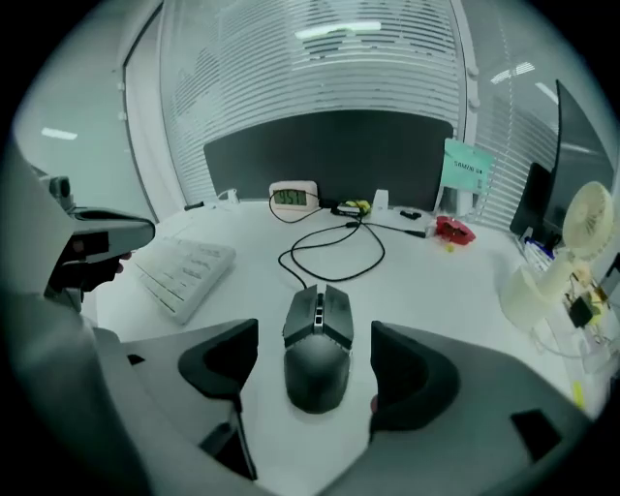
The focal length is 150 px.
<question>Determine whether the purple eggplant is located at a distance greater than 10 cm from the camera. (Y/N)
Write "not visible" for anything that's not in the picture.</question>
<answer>not visible</answer>
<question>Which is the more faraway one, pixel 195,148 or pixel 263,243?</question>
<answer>pixel 195,148</answer>
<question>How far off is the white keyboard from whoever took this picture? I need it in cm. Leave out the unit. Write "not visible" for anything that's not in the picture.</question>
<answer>21.9</answer>
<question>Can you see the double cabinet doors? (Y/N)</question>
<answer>N</answer>
